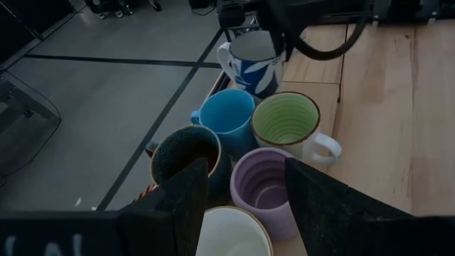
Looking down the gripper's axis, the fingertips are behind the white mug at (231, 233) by 0.083 m.
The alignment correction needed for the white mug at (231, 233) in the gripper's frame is 0.008 m to the left and 0.119 m down.
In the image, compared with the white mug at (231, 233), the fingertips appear higher.
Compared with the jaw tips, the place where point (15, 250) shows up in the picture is lower.
